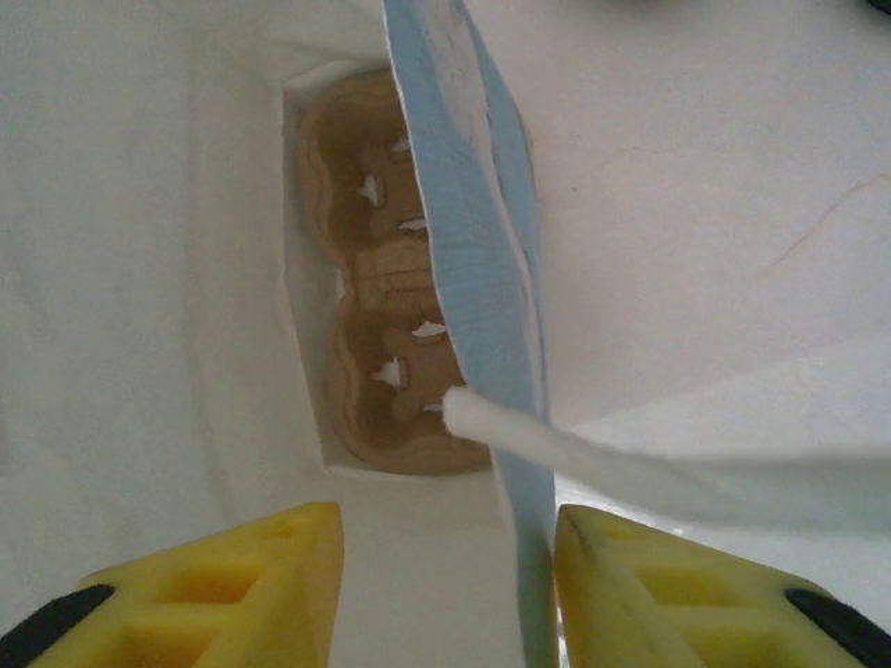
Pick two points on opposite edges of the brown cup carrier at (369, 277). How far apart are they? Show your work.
Actual size: about 21.9 cm
Edge pixels: (324, 95), (419, 473)
Size in pixels = sqrt((419 - 324)^2 + (473 - 95)^2) = 390 px
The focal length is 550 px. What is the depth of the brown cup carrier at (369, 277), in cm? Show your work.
Distance = focal length * actual size / size in pixels = 550 * 21.9 / 390 = 30.9 cm
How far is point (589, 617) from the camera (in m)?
0.073
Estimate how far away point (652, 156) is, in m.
0.302
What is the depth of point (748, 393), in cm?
30.0
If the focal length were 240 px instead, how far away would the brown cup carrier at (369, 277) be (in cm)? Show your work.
Distance = focal length * actual size / size in pixels = 240 * 21.9 / 390 = 13.5 cm
